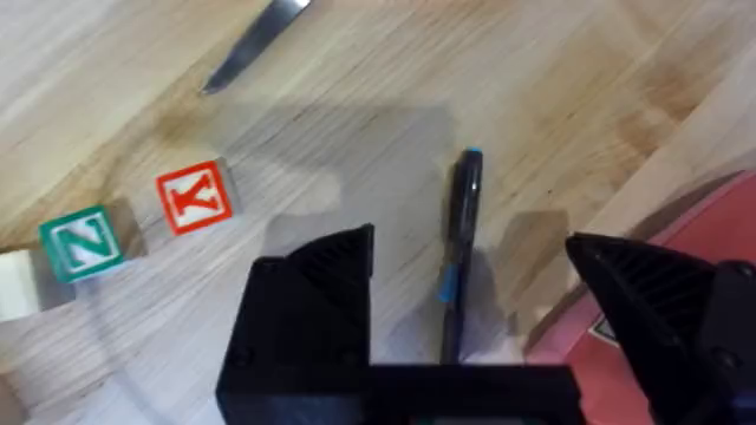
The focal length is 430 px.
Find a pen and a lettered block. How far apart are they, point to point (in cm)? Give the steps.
Pen: at (468, 167), depth ≈ 25.0 cm
Lettered block: at (79, 242), depth ≈ 19.9 cm
Difference in the image plane ≈ 19.5 cm
Depth difference = 25.0 - 19.9 = 5.1 cm
Straight-line distance = sqrt(difference in the image plane^2 + depth difference^2) = sqrt(19.5^2 + 5.1^2) = 20.2 cm
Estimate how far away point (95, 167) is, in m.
0.23
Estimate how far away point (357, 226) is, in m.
0.25
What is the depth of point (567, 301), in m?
0.27
